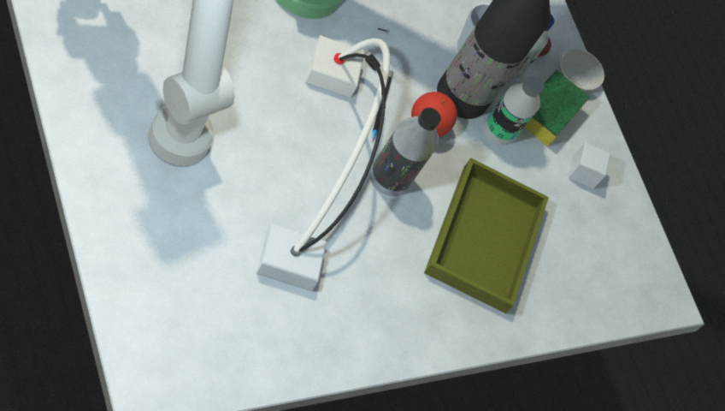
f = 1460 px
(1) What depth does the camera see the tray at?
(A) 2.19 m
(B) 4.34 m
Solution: A
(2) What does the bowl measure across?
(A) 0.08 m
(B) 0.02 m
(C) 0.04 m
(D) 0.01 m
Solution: A
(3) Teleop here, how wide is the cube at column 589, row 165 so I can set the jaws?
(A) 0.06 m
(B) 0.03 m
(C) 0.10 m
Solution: A
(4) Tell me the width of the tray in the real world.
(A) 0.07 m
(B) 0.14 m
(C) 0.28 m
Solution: B
